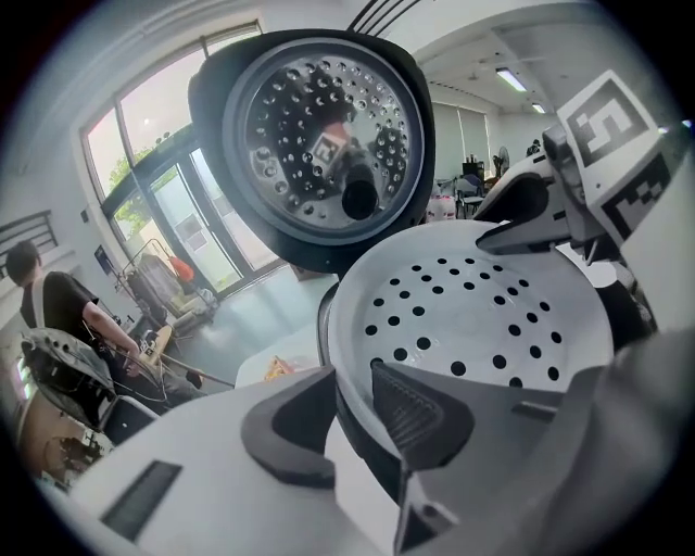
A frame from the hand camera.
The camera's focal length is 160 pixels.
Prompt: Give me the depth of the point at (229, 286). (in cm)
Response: approx. 249.8cm

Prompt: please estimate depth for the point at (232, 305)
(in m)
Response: approx. 2.260m

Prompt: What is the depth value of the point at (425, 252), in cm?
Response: approx. 19.0cm

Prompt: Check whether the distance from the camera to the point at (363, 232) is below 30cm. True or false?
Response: true

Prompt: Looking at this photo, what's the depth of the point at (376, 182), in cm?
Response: approx. 17.4cm

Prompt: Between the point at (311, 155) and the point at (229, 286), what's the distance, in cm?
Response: approx. 316.9cm

